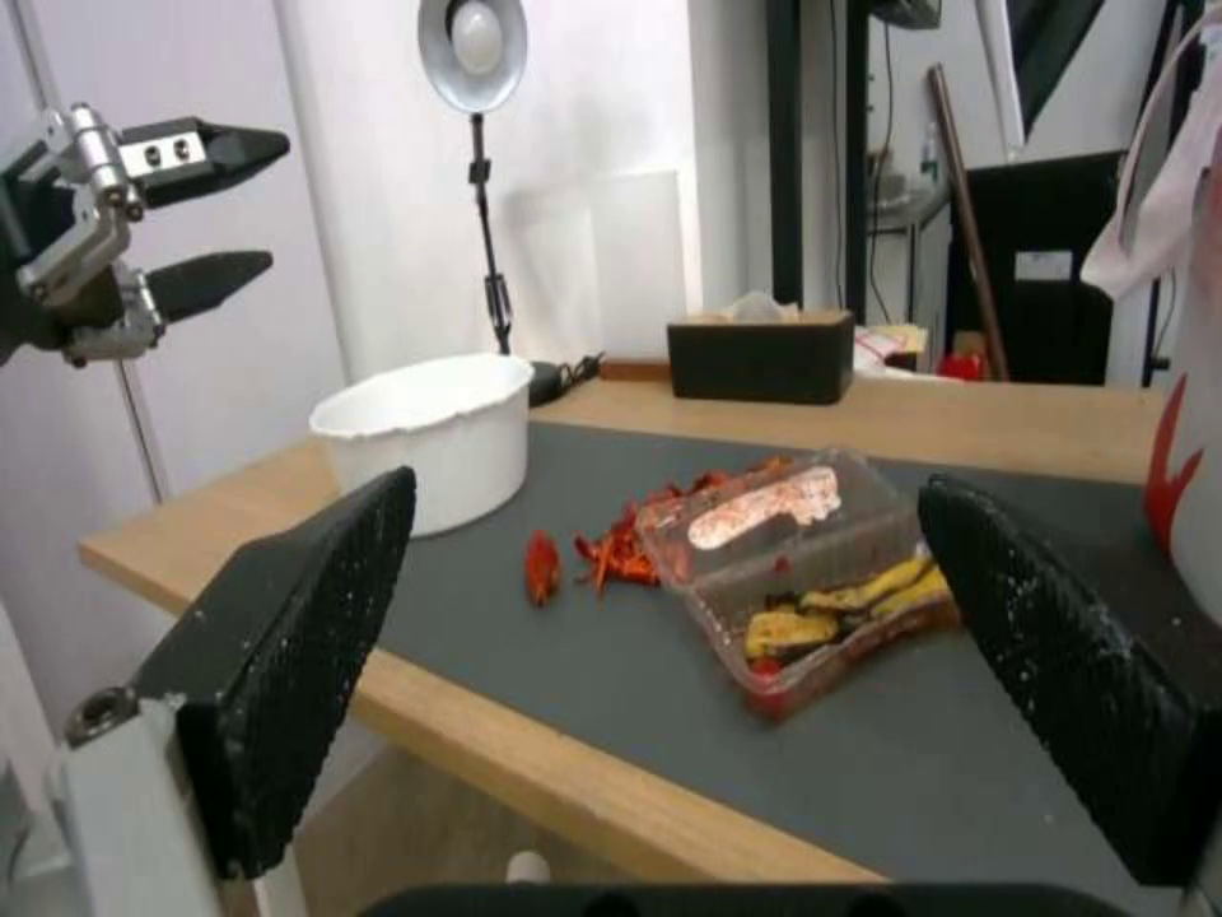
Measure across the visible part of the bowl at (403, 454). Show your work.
Real span ≈ 19.0 cm
Edges: (335, 474), (526, 420)
Span in pixels = √((526 − 335)² + (474 − 420)²) = 198 px
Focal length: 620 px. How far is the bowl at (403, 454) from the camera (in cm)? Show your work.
Depth = focal length × real span / span in pixels = 620 × 19.0 / 198 = 59.5 cm
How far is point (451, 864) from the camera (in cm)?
141.3
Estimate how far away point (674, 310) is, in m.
0.941
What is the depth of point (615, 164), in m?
0.971
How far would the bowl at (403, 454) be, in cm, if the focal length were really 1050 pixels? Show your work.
Depth = focal length × real span / span in pixels = 1050 × 19.0 / 198 = 100.8 cm
